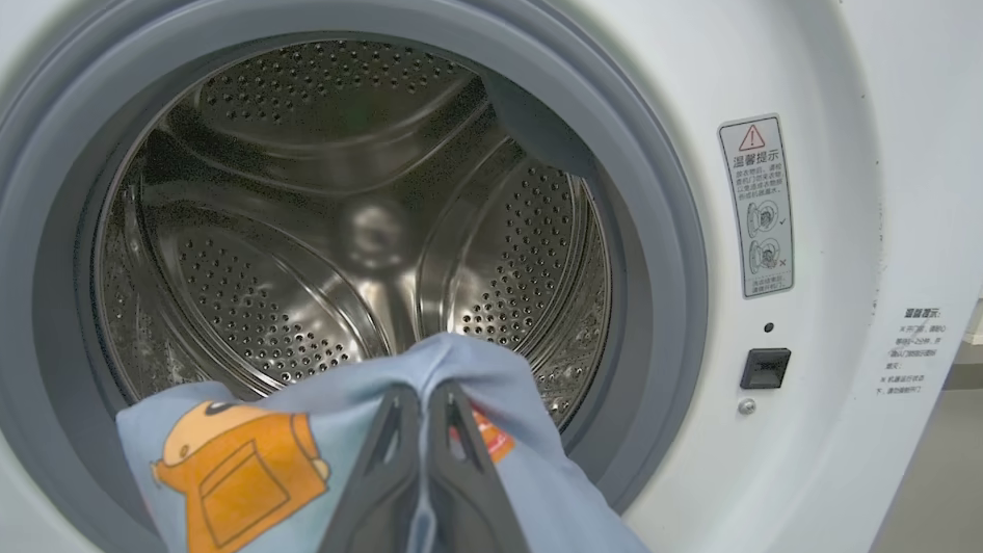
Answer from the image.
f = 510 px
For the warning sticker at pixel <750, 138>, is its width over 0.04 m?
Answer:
nope
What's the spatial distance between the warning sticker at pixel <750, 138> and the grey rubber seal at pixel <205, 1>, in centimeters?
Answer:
~21.0 cm
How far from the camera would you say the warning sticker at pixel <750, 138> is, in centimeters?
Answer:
The warning sticker at pixel <750, 138> sits about 20.5 cm away.
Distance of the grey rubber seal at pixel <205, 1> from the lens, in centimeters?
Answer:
Somewhere near 16.6 cm.
